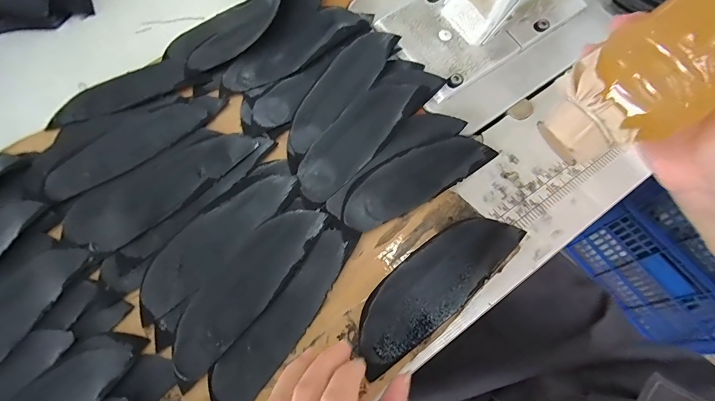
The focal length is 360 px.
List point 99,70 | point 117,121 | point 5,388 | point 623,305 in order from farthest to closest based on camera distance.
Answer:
point 623,305 > point 99,70 > point 117,121 > point 5,388

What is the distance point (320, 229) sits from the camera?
0.28 m

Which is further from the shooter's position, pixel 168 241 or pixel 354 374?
pixel 168 241

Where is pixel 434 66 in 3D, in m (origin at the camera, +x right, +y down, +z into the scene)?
(0.070, -0.123, 0.330)

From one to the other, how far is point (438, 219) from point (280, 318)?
0.457ft

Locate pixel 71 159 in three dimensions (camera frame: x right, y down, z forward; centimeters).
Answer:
(-24.2, -3.5, 30.7)

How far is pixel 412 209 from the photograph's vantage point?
290 millimetres

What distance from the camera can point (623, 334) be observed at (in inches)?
15.18

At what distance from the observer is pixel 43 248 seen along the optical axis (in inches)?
10.83

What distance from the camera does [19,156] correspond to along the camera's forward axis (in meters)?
0.31

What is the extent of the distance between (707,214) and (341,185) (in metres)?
0.26

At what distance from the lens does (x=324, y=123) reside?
1.035ft

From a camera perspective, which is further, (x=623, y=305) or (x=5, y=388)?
(x=623, y=305)

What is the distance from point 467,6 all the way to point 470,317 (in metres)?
0.27

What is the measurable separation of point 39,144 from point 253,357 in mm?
269

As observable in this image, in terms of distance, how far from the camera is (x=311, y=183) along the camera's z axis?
0.972 feet

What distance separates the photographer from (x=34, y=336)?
0.25 m

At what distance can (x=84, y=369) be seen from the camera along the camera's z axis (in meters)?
0.24

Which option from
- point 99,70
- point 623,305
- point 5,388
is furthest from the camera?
point 623,305

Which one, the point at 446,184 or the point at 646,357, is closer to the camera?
the point at 446,184

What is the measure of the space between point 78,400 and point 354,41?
34.7 centimetres

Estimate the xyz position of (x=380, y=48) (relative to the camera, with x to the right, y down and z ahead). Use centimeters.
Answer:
(2.2, -14.1, 33.5)

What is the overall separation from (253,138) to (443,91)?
0.17 metres
